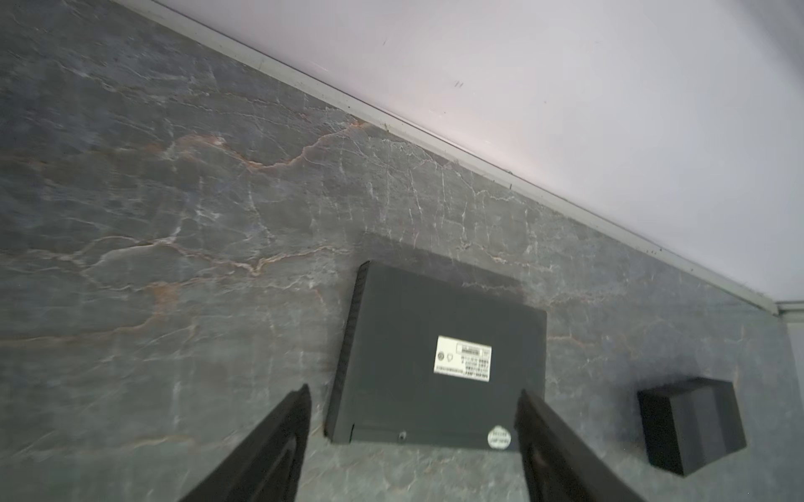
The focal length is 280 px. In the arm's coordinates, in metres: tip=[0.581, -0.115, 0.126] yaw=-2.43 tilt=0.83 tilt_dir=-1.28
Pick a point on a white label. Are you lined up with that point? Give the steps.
White label: at (462, 358)
Where the gripper would land if it went straight down: (345, 377)
Offset right in the picture ≈ 0.084 m
Offset up in the picture ≈ 0.007 m
Picture right, in the arm's axes = (cos(yaw), sin(yaw)) = (cos(-2.43), sin(-2.43)) = (-0.757, -0.653)
Picture up, in the arm's axes = (-sin(yaw), cos(yaw)) = (0.653, -0.757)
Move = offset right · picture right + offset up · picture up = 0.084 · (-0.757, -0.653) + 0.007 · (0.653, -0.757) = (-0.059, -0.060) m
Goal = tip + move = (0.581, -0.115) + (-0.059, -0.060) = (0.522, -0.175) m
Distance to move = √((-0.059)² + (-0.060)²) = 0.084 m
Lined up (within 0.02 m)? 0.084 ≥ 0.02, so no
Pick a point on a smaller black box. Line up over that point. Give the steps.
Smaller black box: at (691, 412)
Where the gripper would land if it went straight down: (345, 377)
Offset right in the picture ≈ 0.353 m
Offset up in the picture ≈ -0.052 m
Picture right, in the arm's axes = (cos(yaw), sin(yaw)) = (cos(-2.43), sin(-2.43)) = (-0.757, -0.653)
Picture up, in the arm's axes = (-sin(yaw), cos(yaw)) = (0.653, -0.757)
Move = offset right · picture right + offset up · picture up = 0.353 · (-0.757, -0.653) + (-0.052) · (0.653, -0.757) = (-0.301, -0.191) m
Goal = tip + move = (0.581, -0.115) + (-0.301, -0.191) = (0.280, -0.306) m
Distance to move = √((-0.301)² + (-0.191)²) = 0.356 m
Already lined up (within 0.02 m)? 0.356 ≥ 0.02, so no
